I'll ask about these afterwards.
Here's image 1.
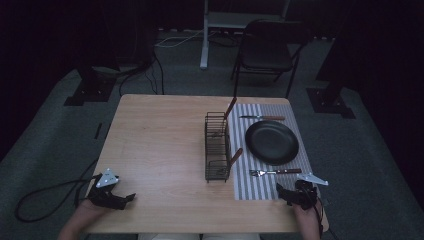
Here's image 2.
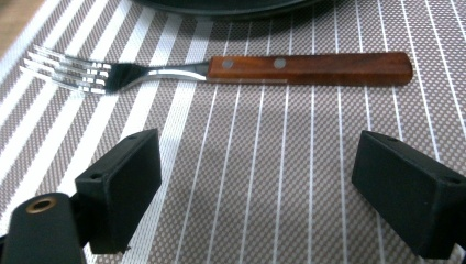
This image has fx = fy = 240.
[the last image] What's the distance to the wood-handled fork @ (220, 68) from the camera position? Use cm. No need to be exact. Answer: 12
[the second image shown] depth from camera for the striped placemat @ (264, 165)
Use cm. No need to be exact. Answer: 11
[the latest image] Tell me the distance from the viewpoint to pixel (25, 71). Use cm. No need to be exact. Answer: 16
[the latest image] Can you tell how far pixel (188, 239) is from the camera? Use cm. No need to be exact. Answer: 10
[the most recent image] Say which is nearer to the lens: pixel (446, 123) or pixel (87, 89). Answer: pixel (446, 123)
